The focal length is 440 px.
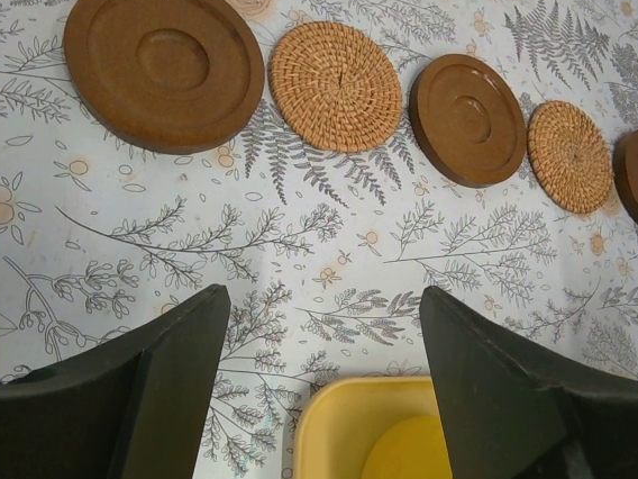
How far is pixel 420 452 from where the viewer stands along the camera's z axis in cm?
22.3

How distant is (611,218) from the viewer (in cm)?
39.6

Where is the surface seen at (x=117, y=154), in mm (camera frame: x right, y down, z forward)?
(-110, -46, 240)

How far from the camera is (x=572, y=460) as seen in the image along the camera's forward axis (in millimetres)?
59

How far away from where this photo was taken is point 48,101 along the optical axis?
0.232 metres

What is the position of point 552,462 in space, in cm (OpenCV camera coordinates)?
(3.5, 3.3, 6.3)

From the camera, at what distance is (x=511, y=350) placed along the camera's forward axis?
89 mm

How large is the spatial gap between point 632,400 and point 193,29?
0.282 metres

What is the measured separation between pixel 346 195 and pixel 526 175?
174 mm

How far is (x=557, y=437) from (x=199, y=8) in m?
0.286

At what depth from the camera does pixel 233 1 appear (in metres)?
0.287

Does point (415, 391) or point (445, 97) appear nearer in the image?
point (415, 391)

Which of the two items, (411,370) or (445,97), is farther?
(445,97)

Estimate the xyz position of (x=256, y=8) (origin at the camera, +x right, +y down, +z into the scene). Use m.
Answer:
(-0.042, -0.155, 0.293)

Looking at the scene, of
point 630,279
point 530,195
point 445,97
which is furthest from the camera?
point 630,279

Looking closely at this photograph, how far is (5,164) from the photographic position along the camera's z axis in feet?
0.717

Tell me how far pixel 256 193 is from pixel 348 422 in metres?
0.146

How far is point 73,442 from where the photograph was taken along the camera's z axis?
0.062 meters

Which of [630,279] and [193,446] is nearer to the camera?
[193,446]

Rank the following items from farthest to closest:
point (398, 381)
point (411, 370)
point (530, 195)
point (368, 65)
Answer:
1. point (530, 195)
2. point (368, 65)
3. point (411, 370)
4. point (398, 381)

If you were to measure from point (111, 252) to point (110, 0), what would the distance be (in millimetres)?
141

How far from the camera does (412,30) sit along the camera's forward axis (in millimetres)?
345

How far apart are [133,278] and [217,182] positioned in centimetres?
7.1
